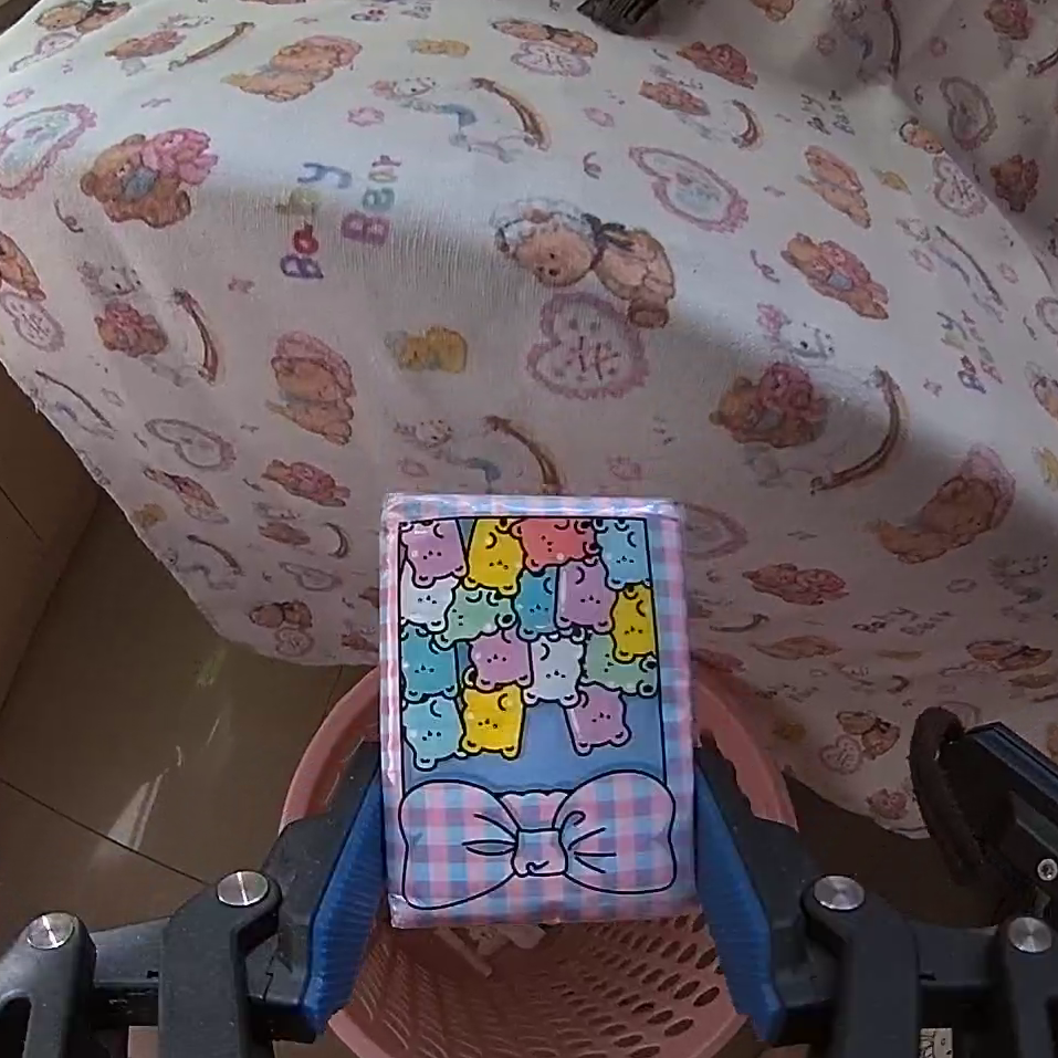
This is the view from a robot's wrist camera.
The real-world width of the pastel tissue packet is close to 0.051 metres.
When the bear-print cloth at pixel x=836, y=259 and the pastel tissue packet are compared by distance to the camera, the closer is the pastel tissue packet.
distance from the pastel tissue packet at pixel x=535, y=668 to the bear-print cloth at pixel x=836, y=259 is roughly 0.138 metres
